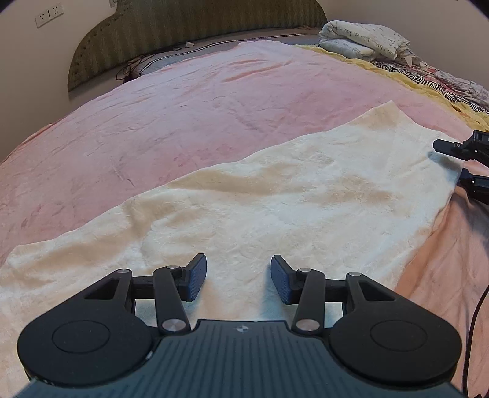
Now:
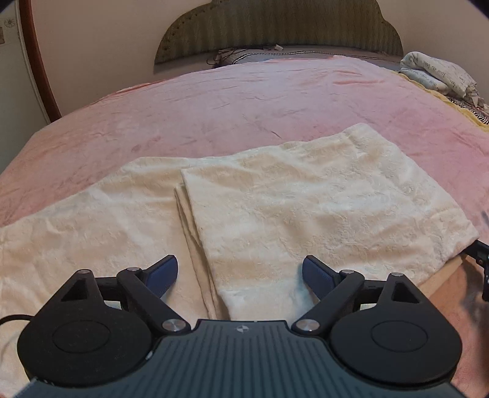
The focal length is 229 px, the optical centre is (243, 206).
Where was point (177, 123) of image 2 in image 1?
[56, 184]
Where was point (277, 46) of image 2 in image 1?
[187, 44]
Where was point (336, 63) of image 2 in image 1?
[237, 53]
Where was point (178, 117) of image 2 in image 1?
[58, 174]
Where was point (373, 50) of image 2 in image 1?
[294, 26]
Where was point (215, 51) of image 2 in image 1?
[125, 63]
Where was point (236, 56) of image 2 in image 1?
[142, 65]
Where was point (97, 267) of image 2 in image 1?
[10, 362]
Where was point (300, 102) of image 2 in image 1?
[173, 122]
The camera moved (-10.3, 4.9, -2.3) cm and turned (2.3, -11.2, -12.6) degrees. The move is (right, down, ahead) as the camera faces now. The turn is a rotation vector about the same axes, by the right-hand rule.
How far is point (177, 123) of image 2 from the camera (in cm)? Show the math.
Match in image 1: (56, 184)
Lens distortion: too large to triangulate
Depth ≈ 30.9 cm
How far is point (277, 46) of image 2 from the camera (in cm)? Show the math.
Match in image 1: (187, 44)
Lens distortion: too large to triangulate
Depth ≈ 105.9 cm
